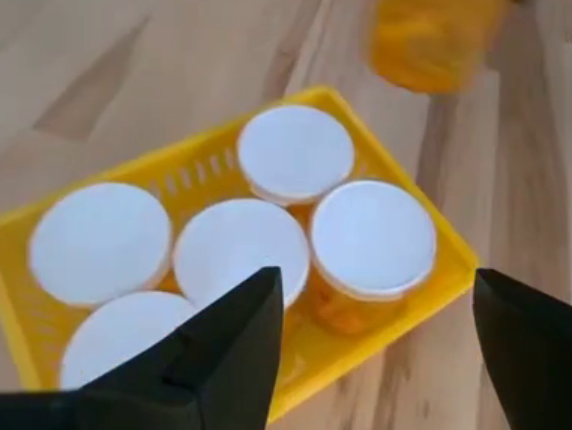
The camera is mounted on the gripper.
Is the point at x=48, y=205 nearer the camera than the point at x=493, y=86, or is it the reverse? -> the point at x=48, y=205
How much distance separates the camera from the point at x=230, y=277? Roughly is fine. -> approximately 16 cm
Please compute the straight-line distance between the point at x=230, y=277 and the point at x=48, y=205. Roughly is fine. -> approximately 8 cm
